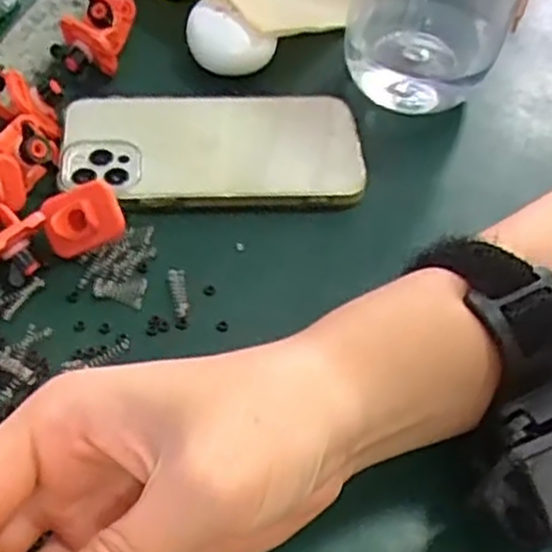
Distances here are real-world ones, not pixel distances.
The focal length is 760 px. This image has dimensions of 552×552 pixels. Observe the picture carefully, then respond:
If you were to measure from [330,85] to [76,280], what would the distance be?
0.18 m

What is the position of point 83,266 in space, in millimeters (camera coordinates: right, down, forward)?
(-84, -4, 330)

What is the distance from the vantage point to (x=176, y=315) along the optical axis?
319mm

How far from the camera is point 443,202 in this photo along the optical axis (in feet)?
1.29

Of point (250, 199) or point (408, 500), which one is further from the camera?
point (250, 199)

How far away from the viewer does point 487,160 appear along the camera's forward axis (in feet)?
1.35

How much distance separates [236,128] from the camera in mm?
390

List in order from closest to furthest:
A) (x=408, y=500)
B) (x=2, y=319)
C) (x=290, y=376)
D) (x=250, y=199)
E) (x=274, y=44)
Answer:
(x=290, y=376)
(x=408, y=500)
(x=2, y=319)
(x=250, y=199)
(x=274, y=44)

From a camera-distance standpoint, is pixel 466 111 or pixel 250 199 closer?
pixel 250 199

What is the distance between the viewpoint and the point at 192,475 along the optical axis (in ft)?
0.56

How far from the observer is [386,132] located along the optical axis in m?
0.42

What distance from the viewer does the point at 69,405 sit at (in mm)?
185

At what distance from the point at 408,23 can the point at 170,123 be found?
0.14 meters

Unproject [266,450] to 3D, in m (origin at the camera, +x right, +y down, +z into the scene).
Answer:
(-0.002, 0.042, 0.181)

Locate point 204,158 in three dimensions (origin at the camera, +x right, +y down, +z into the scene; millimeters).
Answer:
(-35, -56, 374)

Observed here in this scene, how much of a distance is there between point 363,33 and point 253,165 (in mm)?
99

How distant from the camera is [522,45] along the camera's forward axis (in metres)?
0.47

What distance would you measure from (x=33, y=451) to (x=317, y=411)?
73 mm

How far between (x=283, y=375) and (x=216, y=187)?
0.18 meters

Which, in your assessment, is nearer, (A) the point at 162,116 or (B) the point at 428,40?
(A) the point at 162,116

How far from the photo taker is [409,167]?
399mm

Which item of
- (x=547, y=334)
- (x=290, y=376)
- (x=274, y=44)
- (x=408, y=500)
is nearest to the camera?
(x=290, y=376)
